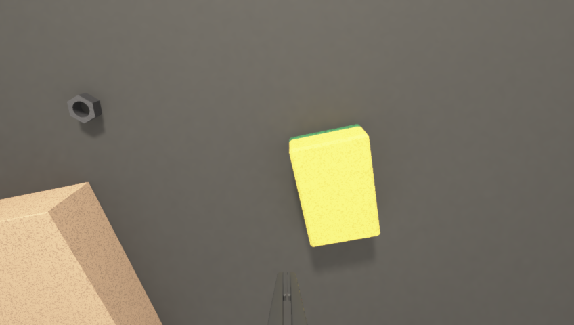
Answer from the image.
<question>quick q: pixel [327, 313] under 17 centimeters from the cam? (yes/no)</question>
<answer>No.</answer>
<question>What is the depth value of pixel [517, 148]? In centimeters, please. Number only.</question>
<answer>25.4</answer>
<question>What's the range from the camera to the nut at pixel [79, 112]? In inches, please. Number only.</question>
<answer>9.4</answer>
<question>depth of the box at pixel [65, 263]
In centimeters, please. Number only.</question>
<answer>23.9</answer>
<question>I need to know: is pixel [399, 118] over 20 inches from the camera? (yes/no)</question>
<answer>No.</answer>
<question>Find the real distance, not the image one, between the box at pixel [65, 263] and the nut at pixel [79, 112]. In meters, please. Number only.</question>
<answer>0.121</answer>
